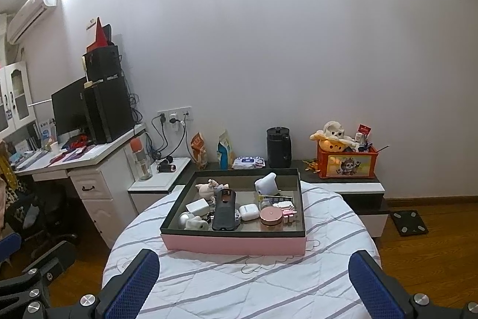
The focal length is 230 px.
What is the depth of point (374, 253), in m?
0.385
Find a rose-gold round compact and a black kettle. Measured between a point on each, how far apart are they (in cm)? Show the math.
Rose-gold round compact: at (271, 215), depth ≈ 42.6 cm
Black kettle: at (278, 135), depth ≈ 121.4 cm
Offset across the image ≈ 35.5 cm
Depth offset = 121.4 - 42.6 = 78.8 cm
Distance = sqrt(offset across the image^2 + depth offset^2) = sqrt(35.5^2 + 78.8^2) = 86.4 cm
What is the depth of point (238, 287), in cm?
35.5
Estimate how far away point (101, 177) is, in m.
1.010
